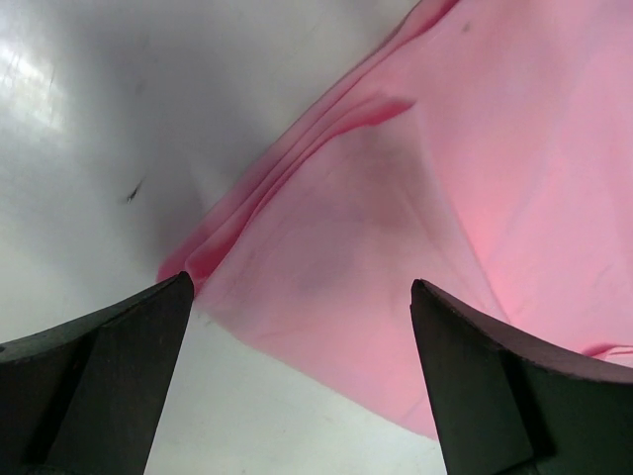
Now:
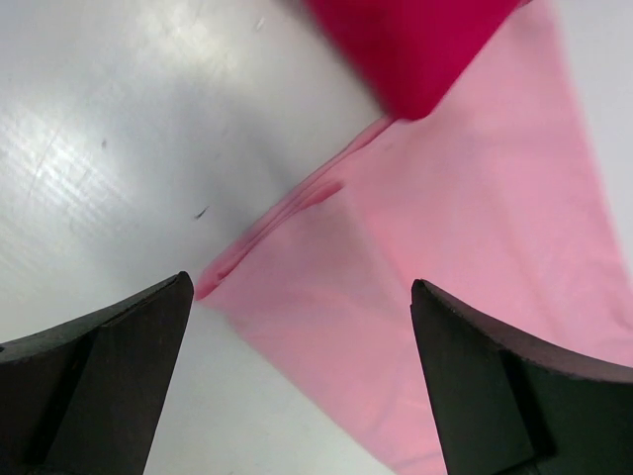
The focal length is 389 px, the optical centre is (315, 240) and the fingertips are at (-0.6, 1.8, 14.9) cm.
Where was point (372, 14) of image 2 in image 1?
out of view
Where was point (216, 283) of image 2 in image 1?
[201, 271]
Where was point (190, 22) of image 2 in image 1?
out of view
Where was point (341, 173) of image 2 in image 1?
[388, 80]
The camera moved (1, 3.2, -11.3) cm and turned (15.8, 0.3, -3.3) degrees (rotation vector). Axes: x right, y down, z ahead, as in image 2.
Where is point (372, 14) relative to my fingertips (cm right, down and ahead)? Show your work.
Same point in image 1: out of view, so can't triangulate
Estimated depth ≈ 20.3 cm
Right of the camera = (x - centre x) · depth / focal length = (372 - 315) · 20.3 / 389 = 3.0 cm
Down from the camera = (y - centre y) · depth / focal length = (14 - 240) · 20.3 / 389 = -11.8 cm
From the fingertips = (right, down, depth) - fingertips = (3.0, -11.8, 20.3) - (-0.6, 1.8, 14.9) = (3.6, -13.6, 5.4) cm
Is that point where the fingertips would close? no
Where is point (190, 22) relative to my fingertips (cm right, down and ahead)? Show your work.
Same point in image 1: out of view, so can't triangulate
Estimated depth ≈ 21.9 cm
Right of the camera = (x - centre x) · depth / focal length = (190 - 315) · 21.9 / 389 = -7.0 cm
Down from the camera = (y - centre y) · depth / focal length = (22 - 240) · 21.9 / 389 = -12.3 cm
From the fingertips = (right, down, depth) - fingertips = (-7.0, -12.3, 21.9) - (-0.6, 1.8, 14.9) = (-6.4, -14.1, 7.0) cm
Is that point where the fingertips would close? no
